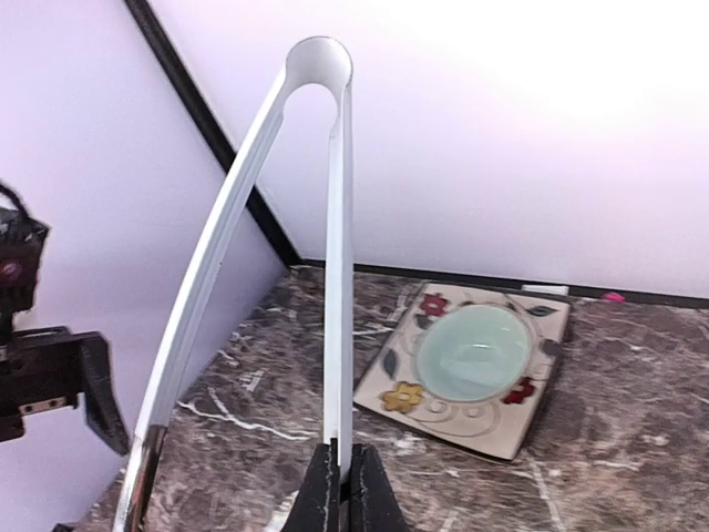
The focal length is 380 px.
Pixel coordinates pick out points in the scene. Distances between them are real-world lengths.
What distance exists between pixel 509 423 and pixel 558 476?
7.4cm

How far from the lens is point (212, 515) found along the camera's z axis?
0.38 meters

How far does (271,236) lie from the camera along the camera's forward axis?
2.495ft

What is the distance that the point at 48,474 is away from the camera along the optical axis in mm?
441

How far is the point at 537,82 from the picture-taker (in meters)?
0.31

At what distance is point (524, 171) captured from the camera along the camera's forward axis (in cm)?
38.6

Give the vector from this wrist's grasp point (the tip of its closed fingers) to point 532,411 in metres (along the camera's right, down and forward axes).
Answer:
(0.181, 0.088, 0.225)

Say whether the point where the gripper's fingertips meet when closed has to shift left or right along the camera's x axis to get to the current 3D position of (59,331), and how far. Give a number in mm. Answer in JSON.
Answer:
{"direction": "left", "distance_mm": 187}

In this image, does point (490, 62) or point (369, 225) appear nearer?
point (490, 62)

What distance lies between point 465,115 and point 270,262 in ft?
1.68

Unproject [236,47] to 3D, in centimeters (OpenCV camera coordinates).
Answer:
(-16.1, -32.8, 48.7)

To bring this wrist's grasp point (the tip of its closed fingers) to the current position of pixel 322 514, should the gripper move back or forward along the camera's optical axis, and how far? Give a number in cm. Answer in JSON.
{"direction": "back", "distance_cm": 3.1}

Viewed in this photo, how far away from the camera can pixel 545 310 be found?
15.83 inches

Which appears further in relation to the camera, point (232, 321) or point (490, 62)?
point (232, 321)

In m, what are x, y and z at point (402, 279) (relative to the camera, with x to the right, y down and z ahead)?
(0.091, 0.020, 0.587)

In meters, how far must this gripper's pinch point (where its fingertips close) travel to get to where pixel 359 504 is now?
0.03

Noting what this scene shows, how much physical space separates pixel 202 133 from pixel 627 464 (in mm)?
778

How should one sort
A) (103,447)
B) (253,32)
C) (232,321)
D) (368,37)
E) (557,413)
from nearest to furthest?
(557,413) < (368,37) < (253,32) < (103,447) < (232,321)

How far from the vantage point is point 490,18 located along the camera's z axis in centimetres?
29.2

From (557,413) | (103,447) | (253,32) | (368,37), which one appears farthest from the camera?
(103,447)

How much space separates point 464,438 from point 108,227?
0.58 metres

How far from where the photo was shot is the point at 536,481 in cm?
27.9

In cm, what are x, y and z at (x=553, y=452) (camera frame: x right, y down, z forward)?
(19.8, 17.5, 29.2)

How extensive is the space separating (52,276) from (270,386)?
380 mm

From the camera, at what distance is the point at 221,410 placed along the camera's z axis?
526mm

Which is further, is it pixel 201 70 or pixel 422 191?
pixel 201 70

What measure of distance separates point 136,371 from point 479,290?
562mm
